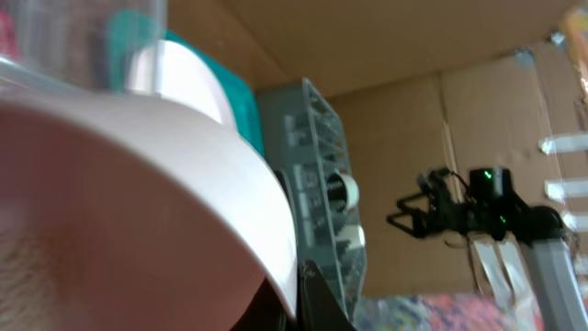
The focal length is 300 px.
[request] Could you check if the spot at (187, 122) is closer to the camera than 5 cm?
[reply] No
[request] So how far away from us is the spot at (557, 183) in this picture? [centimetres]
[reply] 94.5 cm
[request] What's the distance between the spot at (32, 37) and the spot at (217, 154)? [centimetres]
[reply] 21.5 cm
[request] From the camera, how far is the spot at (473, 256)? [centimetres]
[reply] 104.8 cm
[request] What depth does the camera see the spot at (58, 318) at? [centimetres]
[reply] 11.2 cm
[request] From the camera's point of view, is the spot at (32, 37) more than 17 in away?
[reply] No
